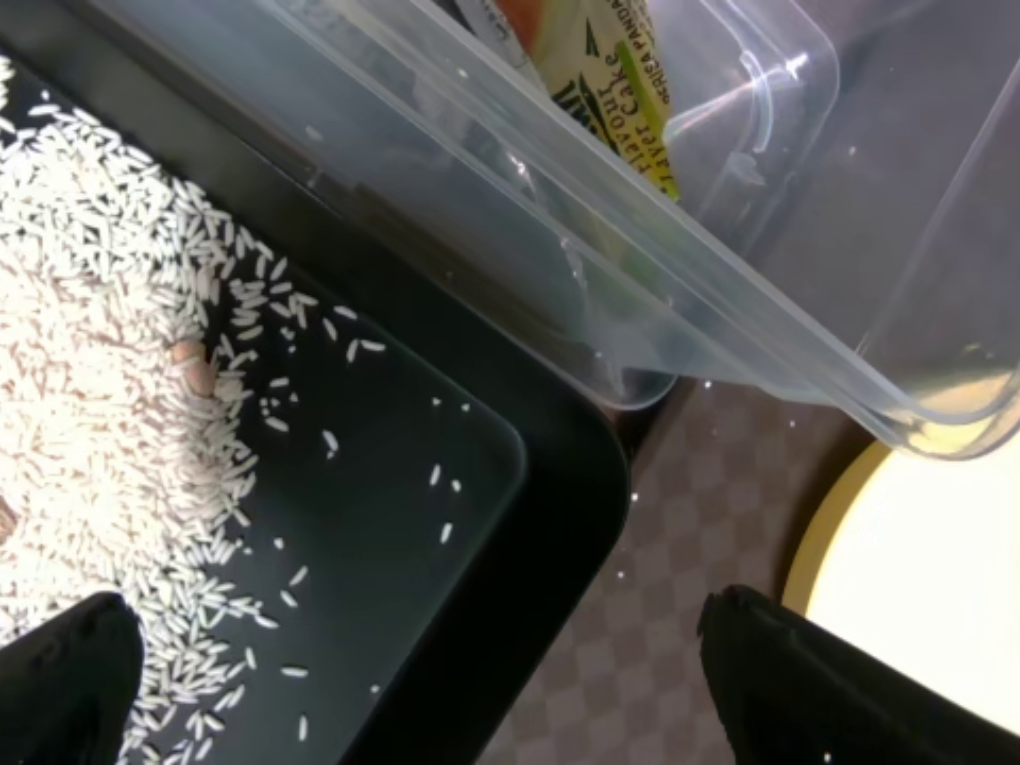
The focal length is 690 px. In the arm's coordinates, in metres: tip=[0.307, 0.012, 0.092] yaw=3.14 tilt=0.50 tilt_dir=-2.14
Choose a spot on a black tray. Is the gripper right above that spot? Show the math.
Black tray: at (426, 619)
Going straight down, the gripper lands at: (308, 490)
Error right in the picture: about 0.035 m
Error up in the picture: about -0.040 m
Picture right, in the arm's axes = (cos(yaw), sin(yaw)) = (cos(3.14), sin(3.14)) = (-1.000, 0.002)
Picture up, in the arm's axes = (-sin(yaw), cos(yaw)) = (-0.002, -1.000)
Move = error right * picture right + error up * picture up = 0.035 * (-1.000, 0.002) + (-0.040) * (-0.002, -1.000) = (-0.035, 0.040) m
Target = tip + move = (0.307, 0.012) + (-0.035, 0.040) = (0.272, 0.052) m
Length of the move = sqrt((-0.035)^2 + 0.040^2) = 0.053 m
Lined up (within 0.02 m)? 0.053 >= 0.02, so no
